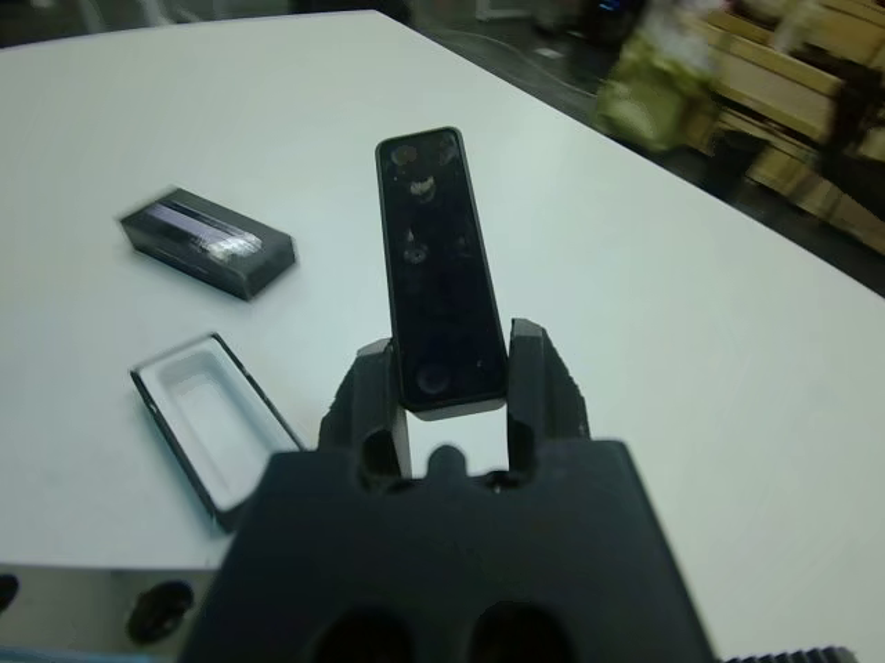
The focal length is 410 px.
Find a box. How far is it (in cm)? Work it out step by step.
Location: (216, 245)
Endpoints: (137, 210), (280, 273)
Span in pixels = √((280 - 137)² + (273 - 210)²) = 156 px
True span ≈ 11.3 cm
Distance from the camera = focal length · true span / span in pixels = 410 · 11.3 / 156 = 29.7 cm
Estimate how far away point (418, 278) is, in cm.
11.7
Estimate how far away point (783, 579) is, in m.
0.230
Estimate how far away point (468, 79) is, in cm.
62.3
